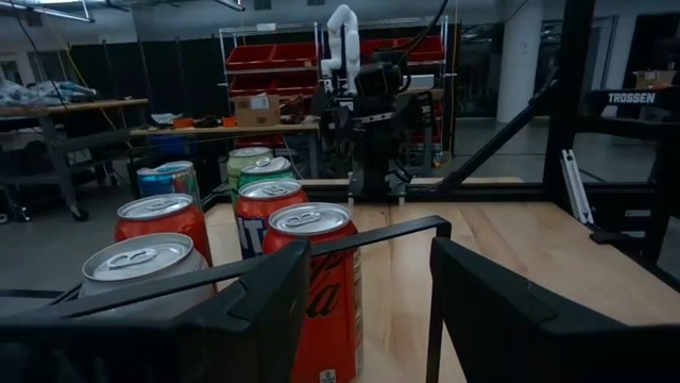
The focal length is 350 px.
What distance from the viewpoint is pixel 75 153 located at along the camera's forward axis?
3.515m

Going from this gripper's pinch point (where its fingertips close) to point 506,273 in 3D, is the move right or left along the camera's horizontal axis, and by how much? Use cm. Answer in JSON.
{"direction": "right", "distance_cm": 2.8}

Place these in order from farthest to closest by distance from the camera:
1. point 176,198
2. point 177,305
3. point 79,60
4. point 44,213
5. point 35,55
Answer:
point 79,60
point 35,55
point 44,213
point 176,198
point 177,305

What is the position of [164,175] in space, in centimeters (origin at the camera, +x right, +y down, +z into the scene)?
(-16.7, -1.8, 32.1)

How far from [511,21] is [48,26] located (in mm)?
6197

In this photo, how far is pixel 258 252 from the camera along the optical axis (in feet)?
0.926

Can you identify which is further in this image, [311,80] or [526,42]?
[526,42]

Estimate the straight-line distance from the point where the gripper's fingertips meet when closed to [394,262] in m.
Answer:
0.406

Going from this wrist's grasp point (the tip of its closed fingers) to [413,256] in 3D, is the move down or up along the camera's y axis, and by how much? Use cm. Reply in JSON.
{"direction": "down", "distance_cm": 7.4}

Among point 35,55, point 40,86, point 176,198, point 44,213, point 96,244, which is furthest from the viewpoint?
point 35,55

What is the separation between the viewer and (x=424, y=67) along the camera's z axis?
381.2 centimetres

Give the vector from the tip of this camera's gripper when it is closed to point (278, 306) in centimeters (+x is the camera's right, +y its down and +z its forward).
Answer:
(-2.3, 0.4, -3.9)

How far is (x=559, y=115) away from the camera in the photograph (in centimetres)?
65.3

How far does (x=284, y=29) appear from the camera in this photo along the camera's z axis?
4.132 meters

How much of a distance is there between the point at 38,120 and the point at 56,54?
216.3cm

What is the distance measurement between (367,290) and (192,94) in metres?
4.843

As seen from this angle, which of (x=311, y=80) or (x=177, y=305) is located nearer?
(x=177, y=305)

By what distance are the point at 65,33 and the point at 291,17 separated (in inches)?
122.31

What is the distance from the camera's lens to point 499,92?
5.050 meters

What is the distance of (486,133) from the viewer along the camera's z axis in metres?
4.984

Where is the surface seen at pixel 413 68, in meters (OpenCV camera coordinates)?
(0.796, -1.396, 3.812)

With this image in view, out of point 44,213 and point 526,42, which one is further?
point 526,42

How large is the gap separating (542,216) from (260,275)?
682 millimetres

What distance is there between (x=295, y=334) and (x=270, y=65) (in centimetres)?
405.8

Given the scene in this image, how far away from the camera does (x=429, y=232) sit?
23.29 inches

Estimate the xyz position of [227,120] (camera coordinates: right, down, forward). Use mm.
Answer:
(-992, -638, 2979)

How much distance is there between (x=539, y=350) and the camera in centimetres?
5.7
